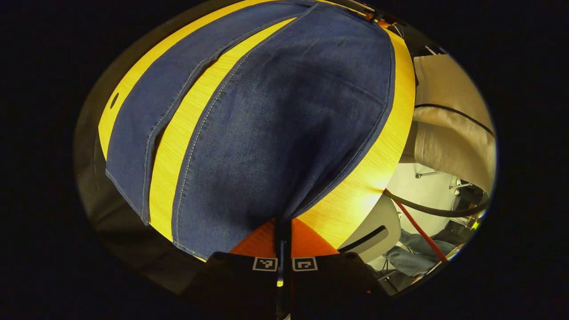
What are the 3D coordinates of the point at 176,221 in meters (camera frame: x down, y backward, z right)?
(0.080, -0.122, -0.132)

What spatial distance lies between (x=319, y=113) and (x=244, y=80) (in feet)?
0.262

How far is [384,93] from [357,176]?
0.362ft

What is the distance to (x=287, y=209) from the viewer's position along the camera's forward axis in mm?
116

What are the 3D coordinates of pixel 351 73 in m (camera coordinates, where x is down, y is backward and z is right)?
(-0.107, -0.108, 0.069)

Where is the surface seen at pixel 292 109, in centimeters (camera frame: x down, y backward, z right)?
(-5.2, -11.2, 0.7)

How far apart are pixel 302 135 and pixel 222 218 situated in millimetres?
114

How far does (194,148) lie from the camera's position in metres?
0.117

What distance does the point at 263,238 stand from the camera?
3.72 inches

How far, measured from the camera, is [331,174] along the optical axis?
0.377ft

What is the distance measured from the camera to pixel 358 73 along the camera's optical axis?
0.108 m

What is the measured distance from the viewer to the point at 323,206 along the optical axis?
12.0cm

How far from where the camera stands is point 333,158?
11.5 cm

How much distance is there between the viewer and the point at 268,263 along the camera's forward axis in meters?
0.059

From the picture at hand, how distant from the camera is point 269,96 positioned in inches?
4.40

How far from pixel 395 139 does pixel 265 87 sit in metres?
0.145

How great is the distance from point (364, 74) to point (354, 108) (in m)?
0.057

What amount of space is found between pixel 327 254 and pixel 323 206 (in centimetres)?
5.5
